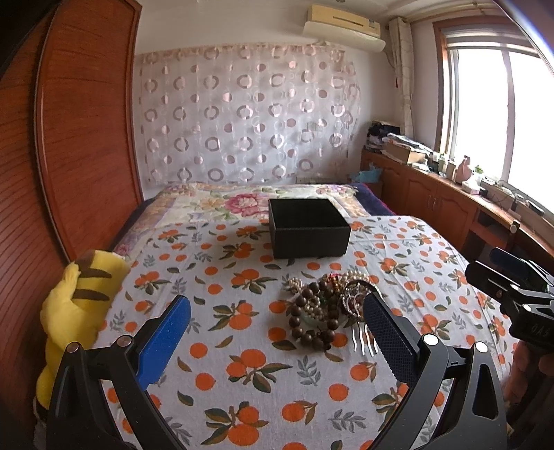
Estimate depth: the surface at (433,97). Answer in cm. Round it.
130 cm
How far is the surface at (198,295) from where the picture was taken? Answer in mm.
277 mm
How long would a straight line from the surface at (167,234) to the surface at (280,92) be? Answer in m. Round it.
1.93 m
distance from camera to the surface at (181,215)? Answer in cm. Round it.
102 cm
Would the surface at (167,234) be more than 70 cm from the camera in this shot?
no
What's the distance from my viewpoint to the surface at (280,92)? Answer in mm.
1725 mm
